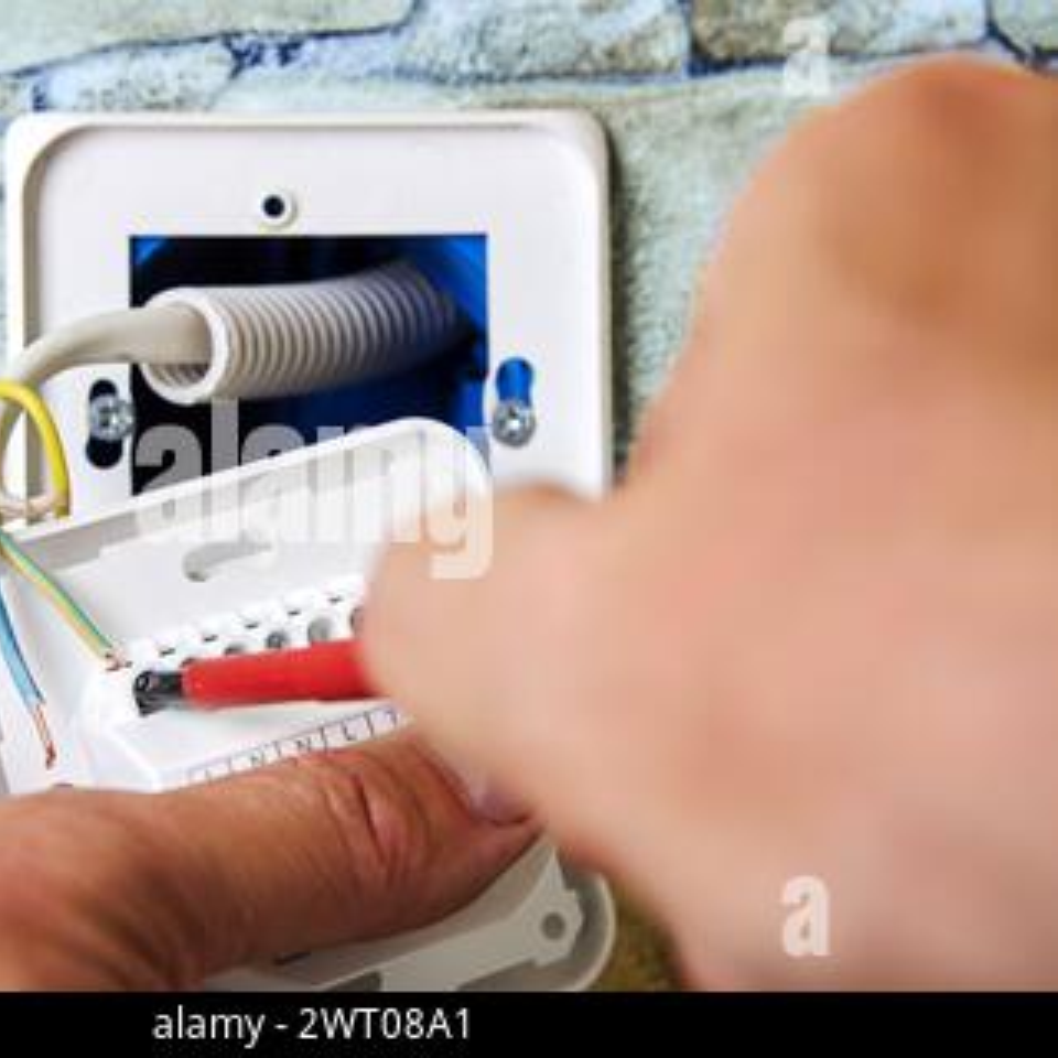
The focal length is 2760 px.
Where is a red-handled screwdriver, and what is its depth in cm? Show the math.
Pixel: (259, 679)
Opposite edges: (133, 692), (362, 669)
Size in the image = sqrt((362 - 133)^2 + (692 - 669)^2) = 230 px
Physical size: about 3.1 cm
Distance from the camera = focal length * physical size / size in the image = 2760 * 3.1 / 230 = 37.2 cm
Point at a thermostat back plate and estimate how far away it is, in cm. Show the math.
Pixel: (332, 196)
Opposite edges: (8, 196), (603, 269)
Size in the image = sqrt((603 - 8)^2 + (269 - 196)^2) = 599 px
Physical size: about 9.1 cm
Distance from the camera = focal length * physical size / size in the image = 2760 * 9.1 / 599 = 41.9 cm
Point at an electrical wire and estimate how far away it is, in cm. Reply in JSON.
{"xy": [4, 623], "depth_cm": 38.6}
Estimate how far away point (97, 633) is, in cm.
39.1
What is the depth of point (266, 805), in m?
0.360
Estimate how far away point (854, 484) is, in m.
0.245
